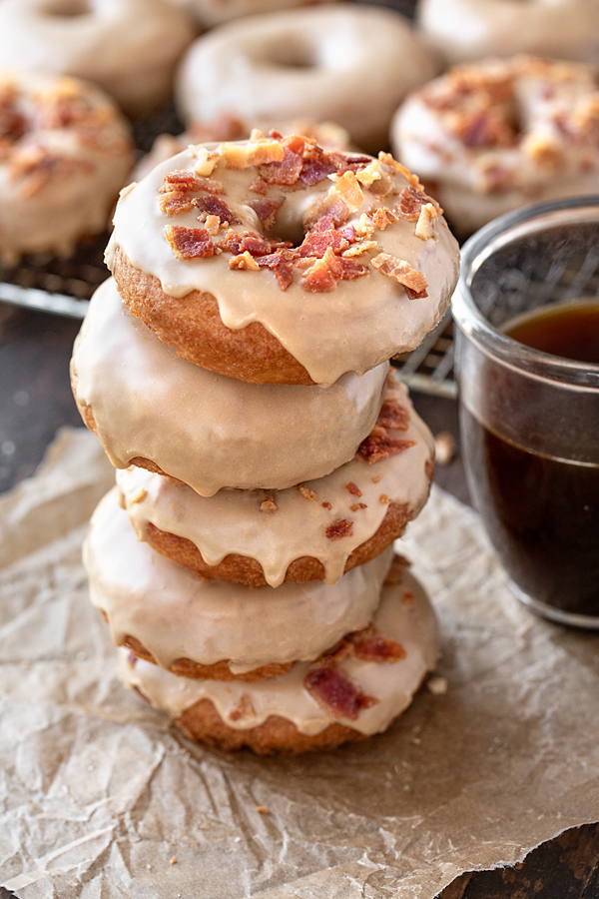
How long is the baked donut at [283, 259] physically? Round it. Reply in plain English.
8 cm end to end.
How long is the stack of donuts physically? Round it. Reply in plain English.
15 cm end to end.
Could a parallel gripper set to 4 cm close around the stack of donuts? Yes or no?
no
Range to the bacon bit at [335, 690]? Round it. Reply in plain English.
Somewhere near 40 cm.
For my lab report, what is the width of the bacon bit at [335, 690]? Round it. Reply in plain English.
Around 1 cm, I'd say.
depth from camera for the stack of donuts
Round it. Reply in plain English.
34 cm from the camera.
